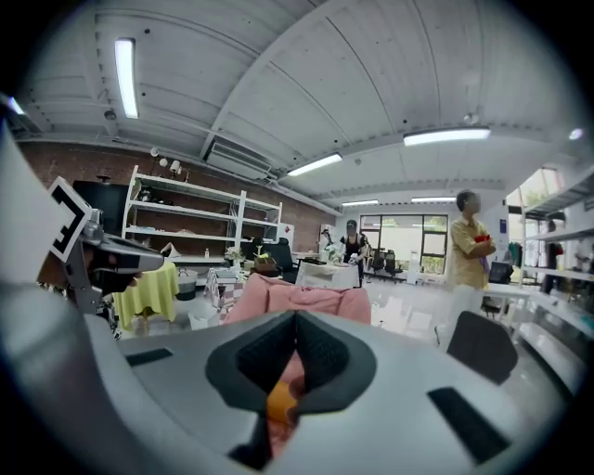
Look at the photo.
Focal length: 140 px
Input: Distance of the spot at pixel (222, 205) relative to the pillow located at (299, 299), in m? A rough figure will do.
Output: About 3.0 m
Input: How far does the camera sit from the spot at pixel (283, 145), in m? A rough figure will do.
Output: About 2.3 m
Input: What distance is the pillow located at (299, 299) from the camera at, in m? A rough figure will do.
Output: About 0.7 m
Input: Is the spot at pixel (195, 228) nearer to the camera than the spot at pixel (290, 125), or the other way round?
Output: The spot at pixel (290, 125)
